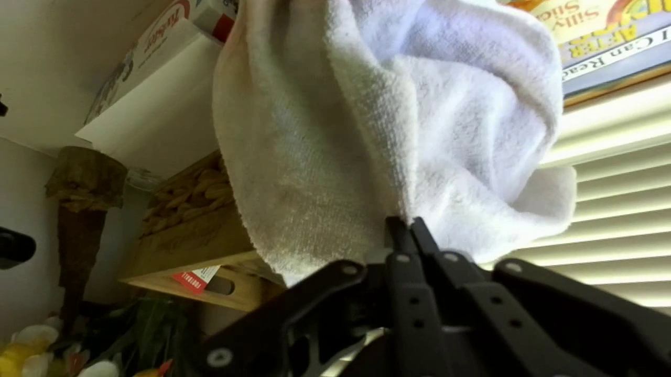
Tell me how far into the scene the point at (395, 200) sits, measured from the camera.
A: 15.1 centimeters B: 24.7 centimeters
A: 15.1 centimeters
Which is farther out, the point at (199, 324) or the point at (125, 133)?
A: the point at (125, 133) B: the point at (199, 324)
B: the point at (199, 324)
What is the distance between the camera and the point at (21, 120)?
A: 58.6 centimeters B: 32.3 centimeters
A: 58.6 centimeters
